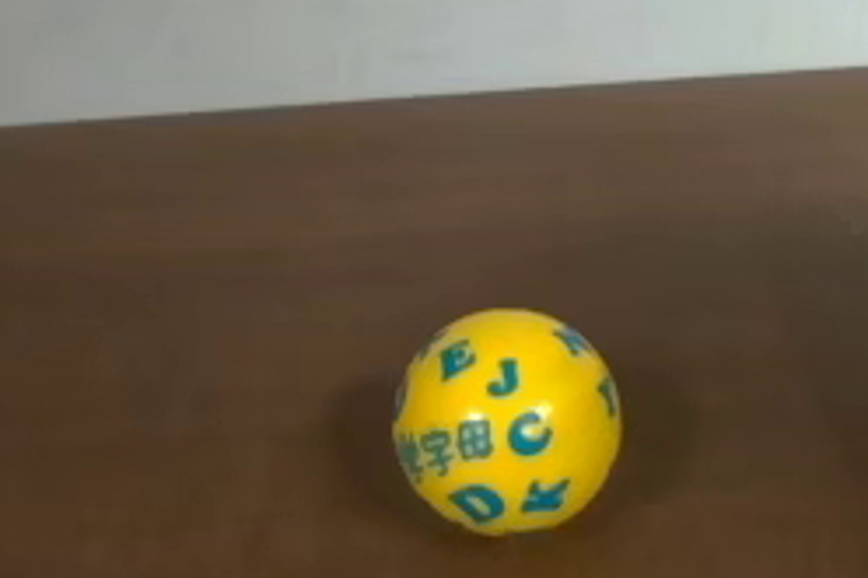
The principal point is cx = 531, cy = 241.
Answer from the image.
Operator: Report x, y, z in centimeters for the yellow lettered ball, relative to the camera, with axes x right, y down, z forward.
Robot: (-0.7, 4.7, 32.0)
